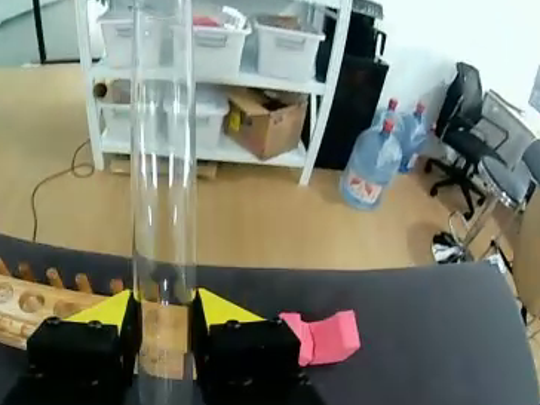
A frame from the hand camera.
d(the block at pixel <319, 336>, the test tube at pixel <163, 160>) = 26.2 cm.
camera-to-point <373, 202> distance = 168.3 cm.
true distance the rack at pixel <22, 301> to point <40, 214> = 136.3 cm.
dist point <67, 269> to point <263, 177> = 148.0 cm.
point <373, 202> / point <48, 55> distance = 346.6 cm.
sensor-to-test tube at pixel <163, 160> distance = 9.2 cm.
est. distance point <275, 166> to point <160, 353> = 176.2 cm.
